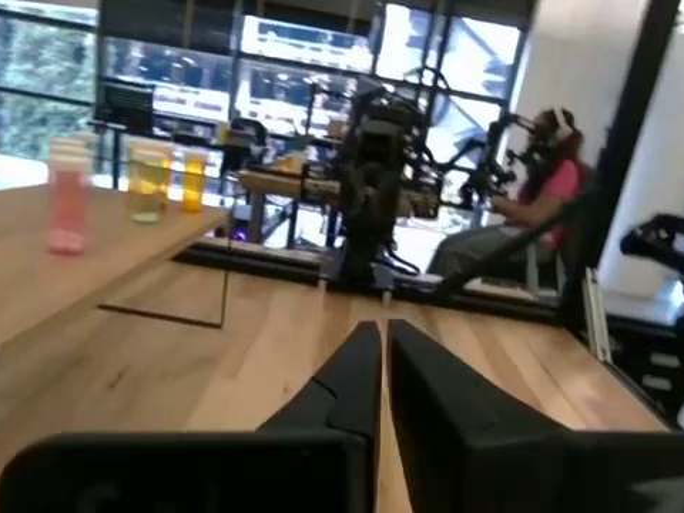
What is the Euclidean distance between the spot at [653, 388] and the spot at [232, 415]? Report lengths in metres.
0.738 m
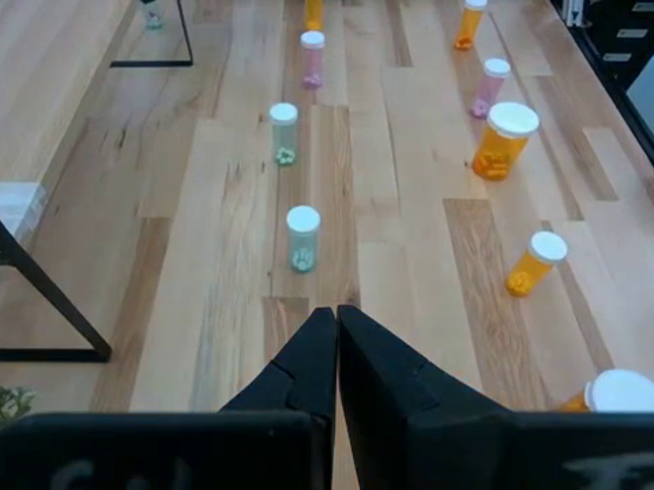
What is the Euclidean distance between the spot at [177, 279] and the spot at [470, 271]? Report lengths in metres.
0.260 m
